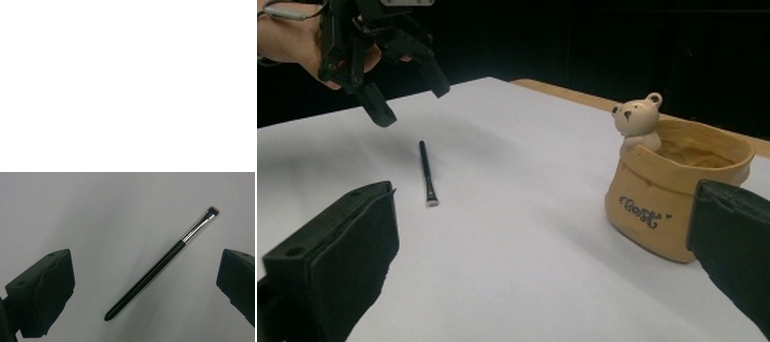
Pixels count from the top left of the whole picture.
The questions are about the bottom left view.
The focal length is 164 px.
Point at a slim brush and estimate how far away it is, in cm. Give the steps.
Location: (159, 265)
Opposite edges: (104, 320), (216, 209)
Apparent size = √((216 - 104)² + (320 - 209)²) = 158 px
Real size ≈ 15.5 cm
Distance = focal length · real size / apparent size = 164 · 15.5 / 158 = 16.1 cm
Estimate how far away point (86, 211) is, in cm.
16.9
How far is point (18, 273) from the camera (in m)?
0.166
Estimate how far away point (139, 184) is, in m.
0.170
